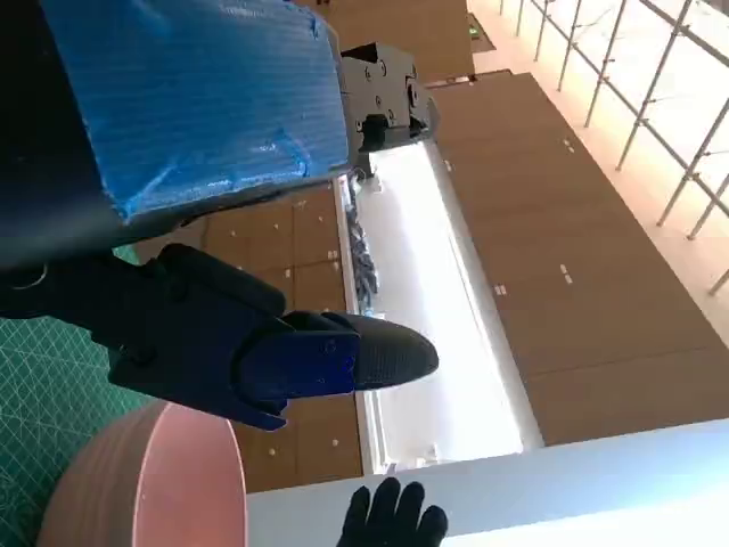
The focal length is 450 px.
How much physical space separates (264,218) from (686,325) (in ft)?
7.16

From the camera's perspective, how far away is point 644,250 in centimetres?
214.2

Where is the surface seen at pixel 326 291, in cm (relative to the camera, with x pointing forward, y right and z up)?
(228.9, -18.7, -7.6)

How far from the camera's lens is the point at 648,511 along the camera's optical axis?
92.6 cm

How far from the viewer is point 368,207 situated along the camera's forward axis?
9.555 ft

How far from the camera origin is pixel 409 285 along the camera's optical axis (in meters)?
2.47

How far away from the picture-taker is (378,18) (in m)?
3.22

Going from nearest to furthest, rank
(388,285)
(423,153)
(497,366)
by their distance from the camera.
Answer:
(497,366)
(388,285)
(423,153)

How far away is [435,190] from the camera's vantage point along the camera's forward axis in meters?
2.90

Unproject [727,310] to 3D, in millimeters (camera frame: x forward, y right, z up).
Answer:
(2159, 1779, -167)

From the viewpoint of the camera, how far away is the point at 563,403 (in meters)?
1.75

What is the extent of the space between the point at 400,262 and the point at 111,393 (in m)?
2.27

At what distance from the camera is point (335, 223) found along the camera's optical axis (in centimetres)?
259.6

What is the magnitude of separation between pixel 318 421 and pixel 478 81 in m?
2.66

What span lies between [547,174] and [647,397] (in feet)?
4.40

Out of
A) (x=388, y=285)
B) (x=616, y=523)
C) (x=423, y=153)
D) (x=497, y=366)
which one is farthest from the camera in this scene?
(x=423, y=153)

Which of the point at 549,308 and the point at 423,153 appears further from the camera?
the point at 423,153

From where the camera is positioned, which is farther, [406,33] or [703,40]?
[406,33]

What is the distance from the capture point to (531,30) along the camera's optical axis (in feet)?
12.96

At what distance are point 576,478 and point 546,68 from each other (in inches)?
139.07

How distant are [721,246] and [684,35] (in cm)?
129.1

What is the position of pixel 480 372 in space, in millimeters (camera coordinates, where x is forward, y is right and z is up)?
(2085, 547, -447)

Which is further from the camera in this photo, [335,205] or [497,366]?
[335,205]
